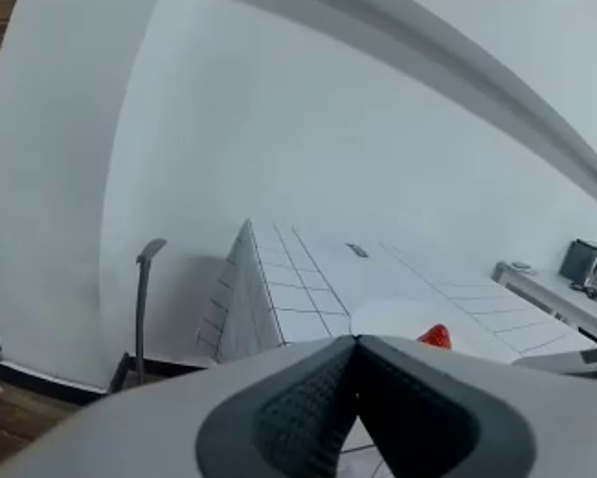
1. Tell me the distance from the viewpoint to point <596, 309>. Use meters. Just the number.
0.703
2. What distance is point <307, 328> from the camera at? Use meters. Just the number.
0.339
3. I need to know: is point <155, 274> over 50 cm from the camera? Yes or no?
Yes
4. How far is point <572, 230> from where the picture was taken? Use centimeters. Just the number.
106.5
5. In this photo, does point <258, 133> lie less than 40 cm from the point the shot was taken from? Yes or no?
No
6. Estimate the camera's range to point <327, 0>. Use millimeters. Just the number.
565
